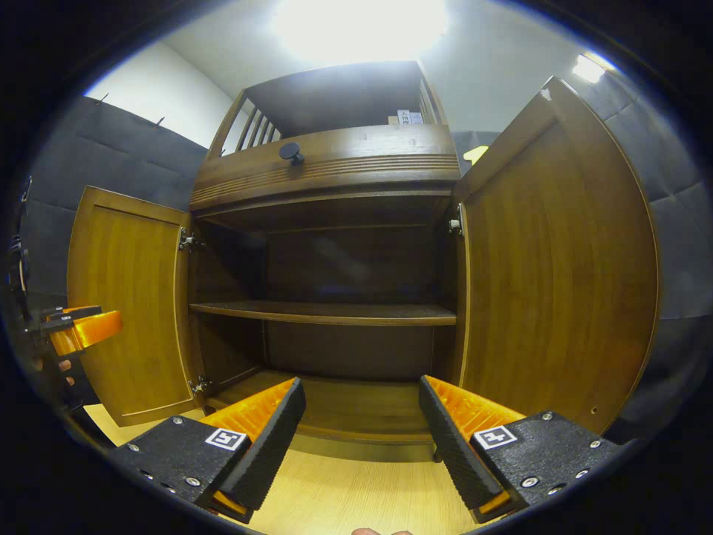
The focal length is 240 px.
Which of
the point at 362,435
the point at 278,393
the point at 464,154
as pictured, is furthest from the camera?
the point at 464,154

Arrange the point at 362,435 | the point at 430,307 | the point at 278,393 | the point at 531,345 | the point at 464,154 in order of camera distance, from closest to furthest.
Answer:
the point at 278,393 < the point at 531,345 < the point at 362,435 < the point at 430,307 < the point at 464,154

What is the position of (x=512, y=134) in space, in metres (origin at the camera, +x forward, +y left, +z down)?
(0.157, -0.147, -0.145)

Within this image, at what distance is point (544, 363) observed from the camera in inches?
5.04

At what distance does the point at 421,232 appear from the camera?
73.2 cm

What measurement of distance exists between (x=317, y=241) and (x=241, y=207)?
37.7 cm

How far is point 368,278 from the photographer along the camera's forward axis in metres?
0.754

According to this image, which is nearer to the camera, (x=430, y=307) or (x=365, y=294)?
(x=430, y=307)

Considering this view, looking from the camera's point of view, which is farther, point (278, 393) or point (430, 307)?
point (430, 307)

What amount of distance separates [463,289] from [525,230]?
164 mm

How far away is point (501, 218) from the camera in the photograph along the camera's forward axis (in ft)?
0.686

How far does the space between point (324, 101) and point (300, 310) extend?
829mm

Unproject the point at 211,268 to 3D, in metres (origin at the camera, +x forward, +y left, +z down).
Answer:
(0.554, 0.389, 0.001)

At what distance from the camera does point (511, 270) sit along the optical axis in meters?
0.196

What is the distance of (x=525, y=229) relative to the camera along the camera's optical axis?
0.170 meters

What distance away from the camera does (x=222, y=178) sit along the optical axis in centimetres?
44.9

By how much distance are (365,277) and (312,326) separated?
0.274 meters

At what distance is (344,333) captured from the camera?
2.545 ft

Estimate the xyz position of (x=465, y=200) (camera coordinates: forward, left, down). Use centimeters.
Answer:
(30.1, -15.4, -10.9)

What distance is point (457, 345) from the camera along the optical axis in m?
0.339

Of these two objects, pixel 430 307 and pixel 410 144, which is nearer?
pixel 410 144

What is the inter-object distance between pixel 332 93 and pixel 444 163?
62.6 cm

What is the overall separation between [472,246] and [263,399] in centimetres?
29.7
